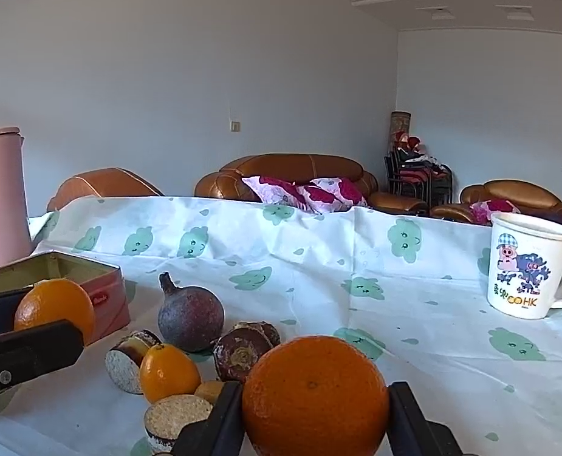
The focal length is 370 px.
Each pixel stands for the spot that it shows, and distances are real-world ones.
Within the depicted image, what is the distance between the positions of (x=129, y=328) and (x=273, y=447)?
23.8 centimetres

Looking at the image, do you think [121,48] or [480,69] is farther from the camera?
[480,69]

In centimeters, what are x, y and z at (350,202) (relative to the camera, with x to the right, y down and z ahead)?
(59.3, -22.8, 319.5)

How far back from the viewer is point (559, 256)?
291 mm

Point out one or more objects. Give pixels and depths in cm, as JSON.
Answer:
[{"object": "purple fruit", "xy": [191, 317], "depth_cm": 24.1}, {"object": "tin", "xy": [98, 280], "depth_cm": 26.9}, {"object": "dark brown fruit", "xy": [241, 350], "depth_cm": 21.3}, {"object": "white cartoon mug", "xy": [527, 265], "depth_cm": 30.4}]

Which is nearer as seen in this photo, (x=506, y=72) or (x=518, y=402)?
(x=518, y=402)

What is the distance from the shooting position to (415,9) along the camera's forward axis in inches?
145.20

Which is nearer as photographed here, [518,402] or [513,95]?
[518,402]

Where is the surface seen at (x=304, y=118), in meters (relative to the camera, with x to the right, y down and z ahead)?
(0.221, -1.113, 3.665)

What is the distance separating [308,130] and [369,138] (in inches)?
40.94

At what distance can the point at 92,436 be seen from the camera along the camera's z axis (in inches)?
6.32

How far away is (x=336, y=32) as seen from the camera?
3.775 meters

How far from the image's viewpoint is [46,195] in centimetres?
217.1

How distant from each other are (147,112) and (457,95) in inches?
140.00

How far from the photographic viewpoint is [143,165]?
8.699 ft

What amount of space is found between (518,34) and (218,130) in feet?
11.955

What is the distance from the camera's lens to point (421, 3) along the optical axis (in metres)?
3.493

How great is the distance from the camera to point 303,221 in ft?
1.616
